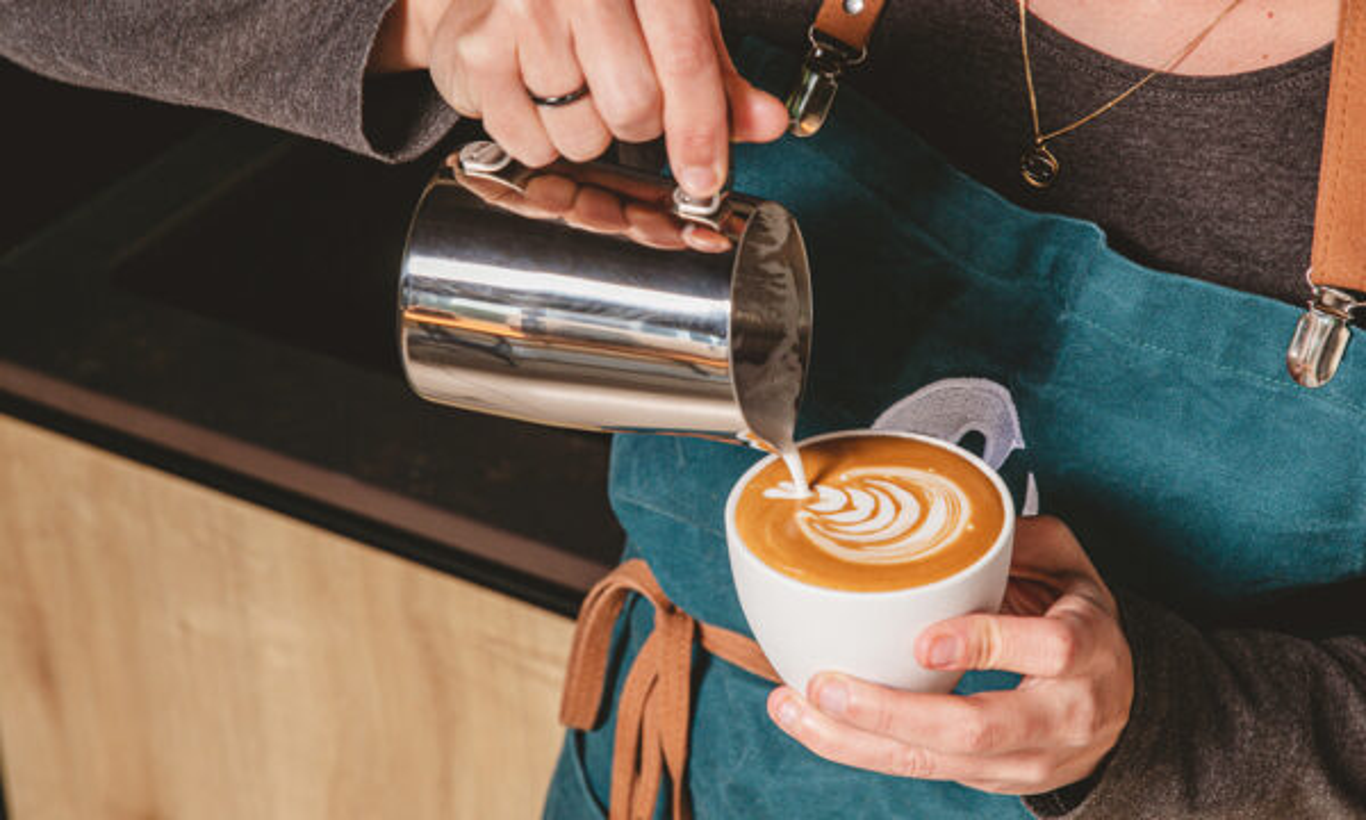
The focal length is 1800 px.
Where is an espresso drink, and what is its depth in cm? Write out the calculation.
Position in the image: (870, 513)
Opposite edges: (736, 520), (1005, 511)
Apparent size = √((1005 - 736)² + (520 - 511)²) = 269 px
Actual size ≈ 8.7 cm
Distance from the camera = focal length × actual size / apparent size = 1800 × 8.7 / 269 = 58.2 cm
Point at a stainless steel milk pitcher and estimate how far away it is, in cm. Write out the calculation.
Position in the image: (604, 301)
Opposite edges: (404, 260), (809, 342)
Apparent size = √((809 - 404)² + (342 - 260)²) = 413 px
Actual size ≈ 12.8 cm
Distance from the camera = focal length × actual size / apparent size = 1800 × 12.8 / 413 = 55.8 cm
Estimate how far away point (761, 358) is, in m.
0.555
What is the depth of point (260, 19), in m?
0.653
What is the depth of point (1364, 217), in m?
0.570
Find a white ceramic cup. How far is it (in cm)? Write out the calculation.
Position in the image: (863, 616)
Opposite edges: (745, 618), (1007, 579)
Apparent size = √((1007 - 745)² + (618 - 579)²) = 265 px
Actual size ≈ 8.0 cm
Distance from the camera = focal length × actual size / apparent size = 1800 × 8.0 / 265 = 54.3 cm
